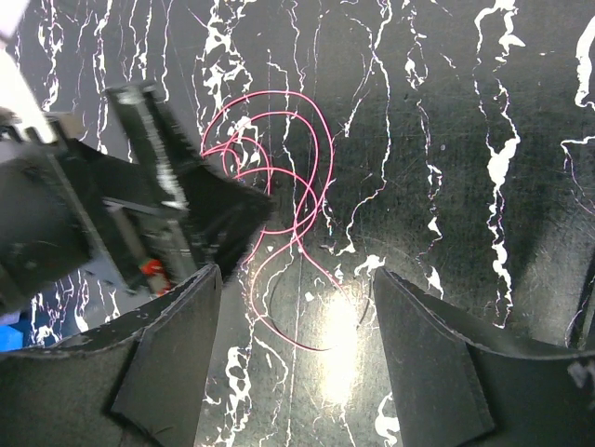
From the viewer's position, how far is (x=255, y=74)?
292 millimetres

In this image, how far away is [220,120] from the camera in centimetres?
30.9

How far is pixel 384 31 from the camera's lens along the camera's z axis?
0.243m

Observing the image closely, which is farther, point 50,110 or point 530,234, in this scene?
point 50,110

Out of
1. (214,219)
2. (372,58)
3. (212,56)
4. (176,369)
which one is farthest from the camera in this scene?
(212,56)

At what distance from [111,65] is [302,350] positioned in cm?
34.4

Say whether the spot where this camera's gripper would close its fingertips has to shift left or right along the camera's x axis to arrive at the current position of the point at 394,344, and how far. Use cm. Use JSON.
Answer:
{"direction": "right", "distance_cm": 3.2}

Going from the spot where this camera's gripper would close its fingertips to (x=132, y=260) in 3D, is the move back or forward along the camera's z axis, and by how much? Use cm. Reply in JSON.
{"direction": "forward", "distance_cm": 2.8}

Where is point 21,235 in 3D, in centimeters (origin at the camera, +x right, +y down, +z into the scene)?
(-11.2, 0.3, 14.4)

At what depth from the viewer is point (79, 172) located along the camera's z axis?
14.9cm

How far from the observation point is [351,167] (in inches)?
10.03

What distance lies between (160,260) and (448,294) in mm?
171

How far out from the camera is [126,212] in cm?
17.1

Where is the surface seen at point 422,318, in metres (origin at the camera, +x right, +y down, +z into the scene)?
(0.031, 0.023, 0.092)

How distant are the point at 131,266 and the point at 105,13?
1.117ft

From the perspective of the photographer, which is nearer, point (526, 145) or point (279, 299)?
point (526, 145)

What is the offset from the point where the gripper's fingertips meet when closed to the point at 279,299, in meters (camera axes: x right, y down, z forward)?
(-0.015, 0.037, 0.135)

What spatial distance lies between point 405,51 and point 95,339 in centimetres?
24.0

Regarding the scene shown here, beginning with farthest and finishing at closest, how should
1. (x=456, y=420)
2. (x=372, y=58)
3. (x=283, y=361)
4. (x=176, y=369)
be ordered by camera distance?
(x=283, y=361) → (x=372, y=58) → (x=176, y=369) → (x=456, y=420)

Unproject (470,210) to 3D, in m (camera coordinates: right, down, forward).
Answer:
(0.103, -0.010, 0.220)

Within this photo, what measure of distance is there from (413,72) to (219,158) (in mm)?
166

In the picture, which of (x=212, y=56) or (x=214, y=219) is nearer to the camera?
(x=214, y=219)

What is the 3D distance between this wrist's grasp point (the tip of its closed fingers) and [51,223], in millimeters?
106

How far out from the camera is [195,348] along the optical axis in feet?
0.367

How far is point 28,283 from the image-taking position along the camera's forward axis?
0.150 meters

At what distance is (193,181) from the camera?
0.166 meters

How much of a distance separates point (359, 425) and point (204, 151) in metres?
0.249
